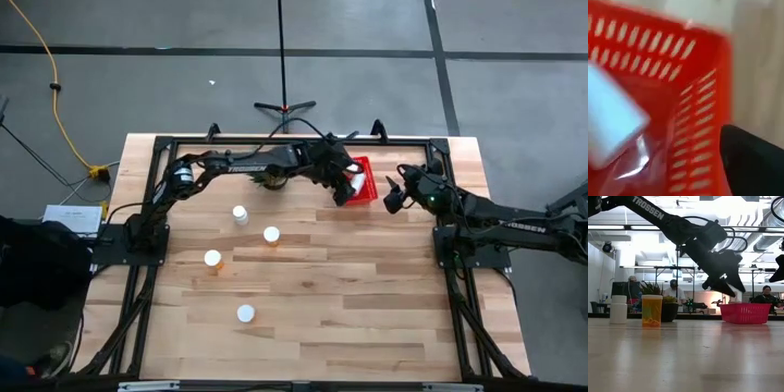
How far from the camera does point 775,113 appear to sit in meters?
0.24

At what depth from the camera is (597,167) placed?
151mm

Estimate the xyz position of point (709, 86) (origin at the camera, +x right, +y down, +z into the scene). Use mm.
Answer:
(13, -7, 178)

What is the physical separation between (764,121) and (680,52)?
0.292 feet

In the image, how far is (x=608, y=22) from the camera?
0.546 feet

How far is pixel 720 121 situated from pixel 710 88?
1.03 inches

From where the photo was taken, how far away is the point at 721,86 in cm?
16.6

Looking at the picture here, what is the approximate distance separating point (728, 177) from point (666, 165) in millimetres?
92

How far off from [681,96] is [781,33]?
0.12m

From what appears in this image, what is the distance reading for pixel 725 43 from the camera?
0.577 feet

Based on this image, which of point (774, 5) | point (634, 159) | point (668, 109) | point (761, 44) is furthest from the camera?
point (774, 5)

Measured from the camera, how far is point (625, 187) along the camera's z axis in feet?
0.58

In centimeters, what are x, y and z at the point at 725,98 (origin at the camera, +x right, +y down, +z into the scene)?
(2.0, 0.0, 16.3)

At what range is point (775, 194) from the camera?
3.16 inches

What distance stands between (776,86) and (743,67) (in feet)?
0.10

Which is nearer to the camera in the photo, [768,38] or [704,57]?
[704,57]

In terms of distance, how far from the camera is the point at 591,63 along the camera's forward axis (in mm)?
164

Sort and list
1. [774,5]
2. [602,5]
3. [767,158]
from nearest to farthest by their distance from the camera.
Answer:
[767,158], [602,5], [774,5]

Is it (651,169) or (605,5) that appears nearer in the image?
(605,5)

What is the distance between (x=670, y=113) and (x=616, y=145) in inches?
2.60

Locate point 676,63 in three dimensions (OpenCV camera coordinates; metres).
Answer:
(-0.007, -0.022, 0.195)

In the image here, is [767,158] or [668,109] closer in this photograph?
[767,158]

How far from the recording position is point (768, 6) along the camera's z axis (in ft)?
0.94
